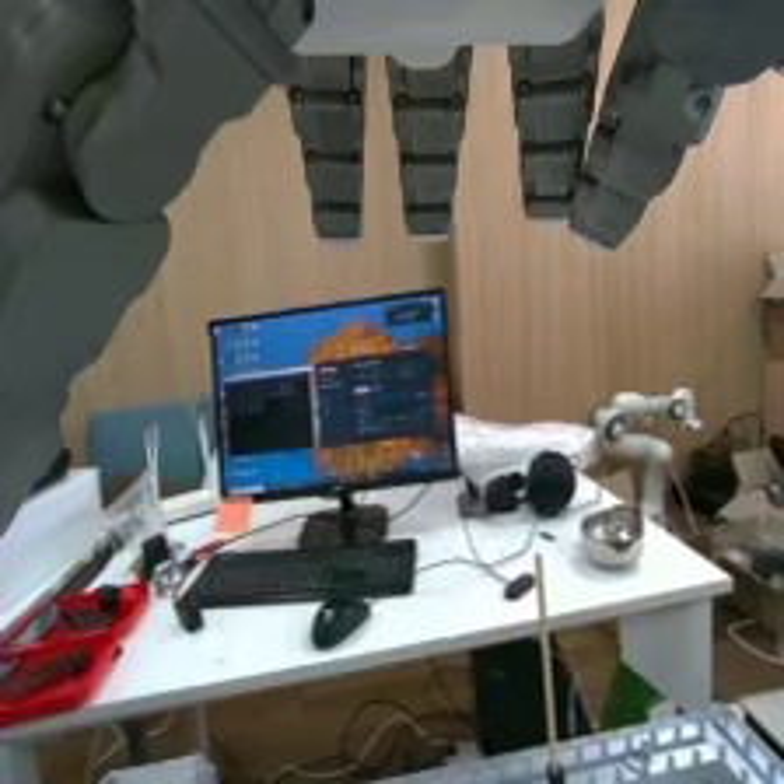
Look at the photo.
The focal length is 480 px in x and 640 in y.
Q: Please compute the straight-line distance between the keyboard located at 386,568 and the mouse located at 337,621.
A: 17.4 centimetres.
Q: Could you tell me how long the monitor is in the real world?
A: 53.3 centimetres.
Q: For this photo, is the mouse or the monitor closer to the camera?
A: The mouse.
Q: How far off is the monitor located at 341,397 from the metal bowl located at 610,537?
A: 59.4 centimetres.
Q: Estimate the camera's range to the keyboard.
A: 91.6 centimetres.
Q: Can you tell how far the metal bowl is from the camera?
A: 85.4 centimetres.
